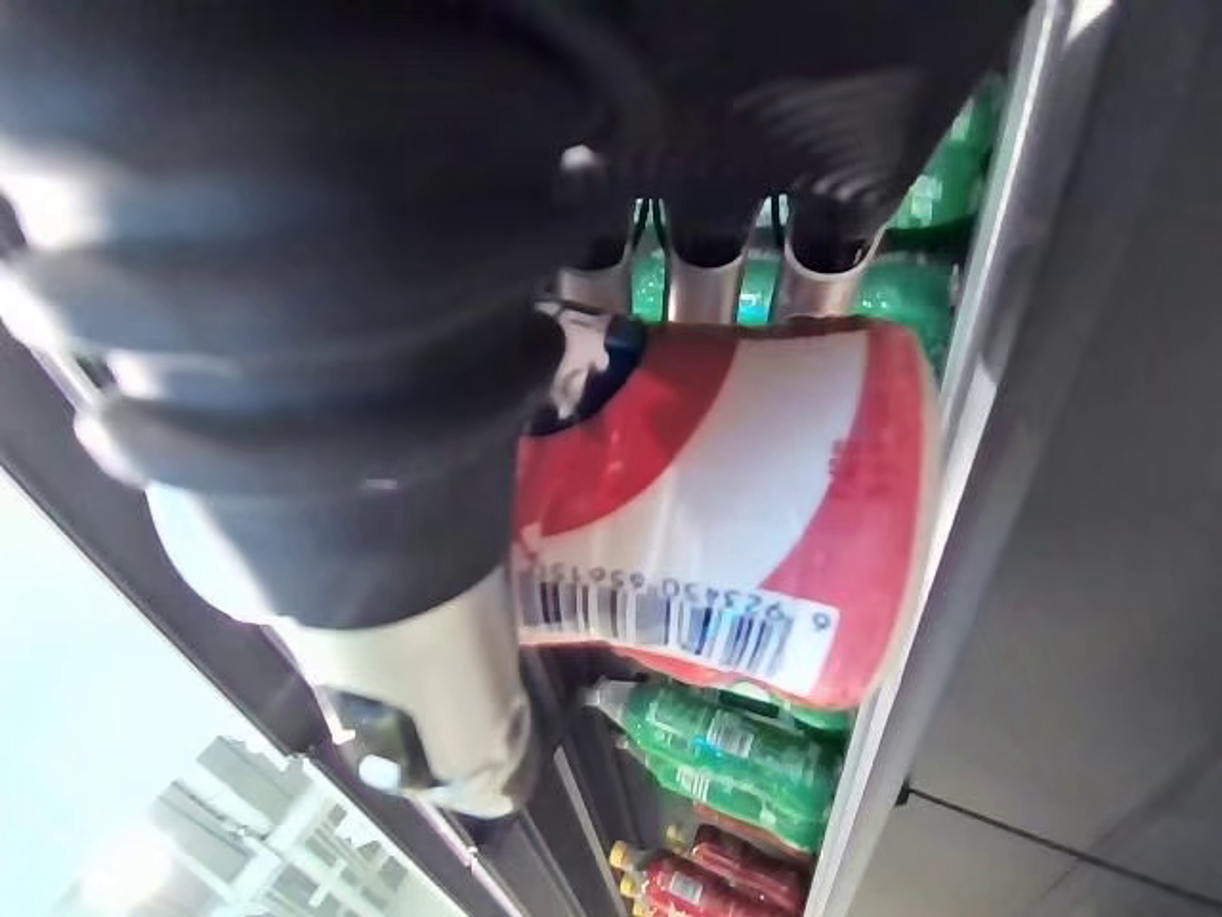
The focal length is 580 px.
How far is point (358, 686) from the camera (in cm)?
7.2
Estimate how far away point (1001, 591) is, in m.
0.202
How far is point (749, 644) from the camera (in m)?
0.084
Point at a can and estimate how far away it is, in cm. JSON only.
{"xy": [764, 497], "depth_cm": 8.4}
